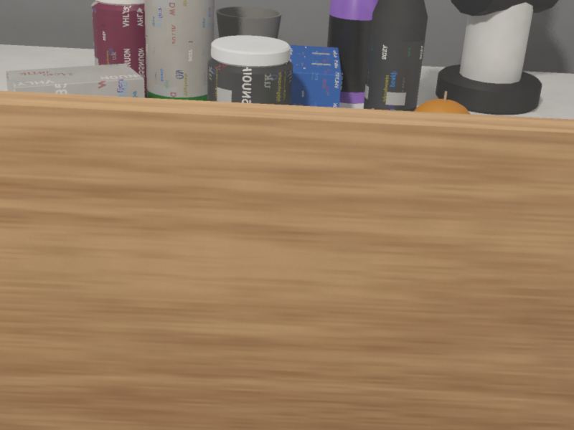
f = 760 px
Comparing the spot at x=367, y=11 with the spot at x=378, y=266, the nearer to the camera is the spot at x=378, y=266.
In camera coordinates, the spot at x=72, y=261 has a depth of 13.6 inches.
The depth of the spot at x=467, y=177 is 12.9 inches.
